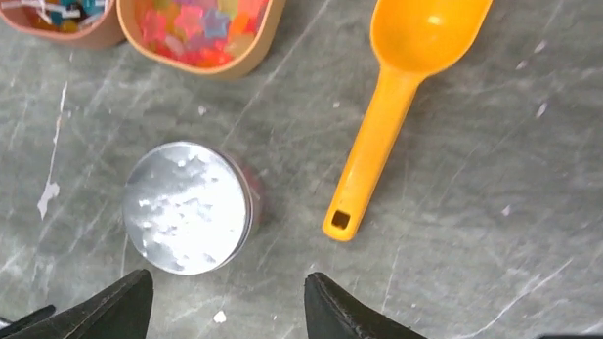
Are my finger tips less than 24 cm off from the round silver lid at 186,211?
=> yes
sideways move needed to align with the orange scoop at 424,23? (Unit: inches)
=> right: 4.6 in
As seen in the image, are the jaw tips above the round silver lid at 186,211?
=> no
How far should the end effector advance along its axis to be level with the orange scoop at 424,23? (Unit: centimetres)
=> 18.2 cm
